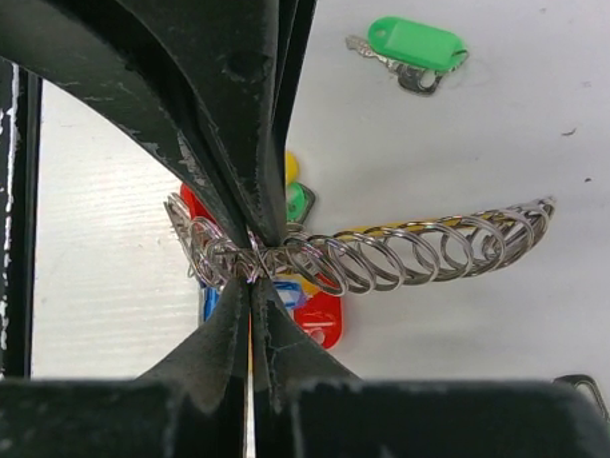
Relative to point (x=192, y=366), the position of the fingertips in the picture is higher.
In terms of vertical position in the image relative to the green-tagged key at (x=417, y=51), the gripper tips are further down.
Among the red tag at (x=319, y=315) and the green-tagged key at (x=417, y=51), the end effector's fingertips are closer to the red tag.
